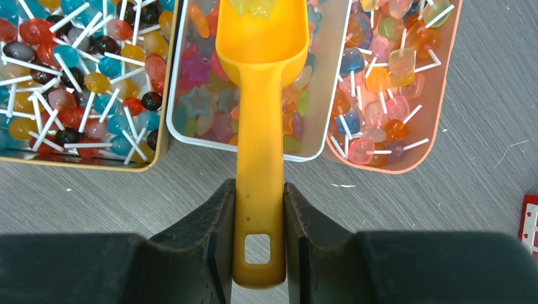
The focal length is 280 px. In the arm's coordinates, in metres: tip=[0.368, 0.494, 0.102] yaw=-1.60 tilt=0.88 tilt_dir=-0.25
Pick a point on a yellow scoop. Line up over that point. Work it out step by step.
Yellow scoop: pixel (262, 45)
Going straight down, the gripper lands at: (260, 188)
Error right in the image ≈ 0.002 m
Error up in the image ≈ 0.079 m
Image right, in the arm's axes = (cos(yaw), sin(yaw)) = (cos(-1.60), sin(-1.60)) = (-0.029, -1.000)
Image up, in the arm's axes = (-sin(yaw), cos(yaw)) = (1.000, -0.029)
Move = error right × image right + error up × image up = 0.002 × (-0.029, -1.000) + 0.079 × (1.000, -0.029) = (0.079, -0.004) m
Target = tip + move = (0.368, 0.494) + (0.079, -0.004) = (0.447, 0.490) m
Distance to move = √(0.079² + (-0.004)²) = 0.079 m
Lined up before moving (within 0.02 m)? 0.079 ≥ 0.02, so no
